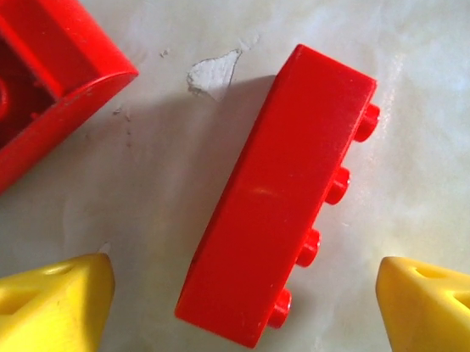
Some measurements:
**Would shifting the gripper slightly leftward, as seen by the camera, bring it nearer to the curved red brick near (36, 72)?**
Yes

**If you slide a card upward over the picture from the bottom, which of the curved red brick near (36, 72) or the long red studded plastic brick near (273, 199) disappears sooner?**
The long red studded plastic brick

**Would moving the long red studded plastic brick near (273, 199) a bit to the right, as the camera sees it, bring it sideways closer to the curved red brick near (36, 72)?**
No

